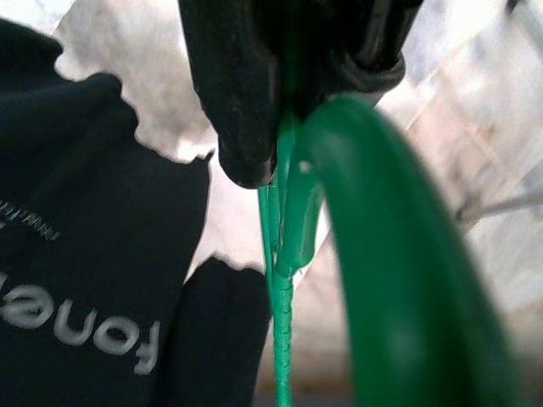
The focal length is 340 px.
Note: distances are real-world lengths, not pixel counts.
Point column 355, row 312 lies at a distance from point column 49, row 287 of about 22.3 cm.
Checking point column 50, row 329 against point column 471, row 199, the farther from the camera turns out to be point column 471, row 199.
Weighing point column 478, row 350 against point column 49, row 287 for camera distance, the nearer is point column 478, row 350.
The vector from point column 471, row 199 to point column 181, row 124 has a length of 70.7 cm.
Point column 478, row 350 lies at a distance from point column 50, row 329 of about 22.4 cm.
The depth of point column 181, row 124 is 69.4 cm.
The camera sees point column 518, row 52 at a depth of 68.0 cm.
